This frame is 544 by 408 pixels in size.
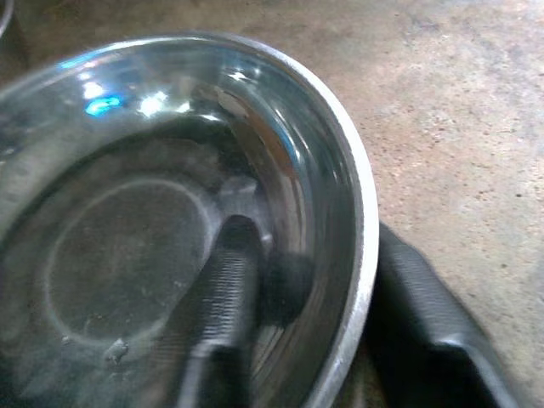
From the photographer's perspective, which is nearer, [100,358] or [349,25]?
[100,358]

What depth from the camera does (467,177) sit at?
0.111m

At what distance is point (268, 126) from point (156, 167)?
0.173 ft

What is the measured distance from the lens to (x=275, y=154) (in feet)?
0.410

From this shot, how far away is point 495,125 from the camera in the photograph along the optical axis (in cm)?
11.9

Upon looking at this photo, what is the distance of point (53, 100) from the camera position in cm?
13.7

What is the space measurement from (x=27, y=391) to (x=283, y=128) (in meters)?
0.116

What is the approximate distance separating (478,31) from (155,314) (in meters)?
0.169

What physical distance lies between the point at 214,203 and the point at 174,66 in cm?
5.9

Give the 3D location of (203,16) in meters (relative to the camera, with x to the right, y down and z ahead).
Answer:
(-0.040, -0.103, 0.192)

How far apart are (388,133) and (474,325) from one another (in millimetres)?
79

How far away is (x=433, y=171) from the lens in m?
0.114

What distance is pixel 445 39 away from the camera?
0.146 m

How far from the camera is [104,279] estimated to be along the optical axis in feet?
0.399

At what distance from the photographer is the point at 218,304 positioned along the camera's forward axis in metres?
0.061

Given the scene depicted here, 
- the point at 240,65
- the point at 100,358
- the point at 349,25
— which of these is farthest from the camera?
the point at 349,25

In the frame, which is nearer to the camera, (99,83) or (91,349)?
(91,349)

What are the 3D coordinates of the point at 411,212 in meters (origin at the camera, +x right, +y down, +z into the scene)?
(0.043, 0.004, 0.107)

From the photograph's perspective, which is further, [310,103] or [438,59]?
[438,59]

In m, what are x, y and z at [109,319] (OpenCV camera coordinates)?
(-0.055, 0.040, 0.113)

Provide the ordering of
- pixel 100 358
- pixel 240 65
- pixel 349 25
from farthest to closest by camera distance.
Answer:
pixel 349 25
pixel 240 65
pixel 100 358

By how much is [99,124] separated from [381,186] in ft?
0.388

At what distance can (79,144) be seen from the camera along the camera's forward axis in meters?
0.146
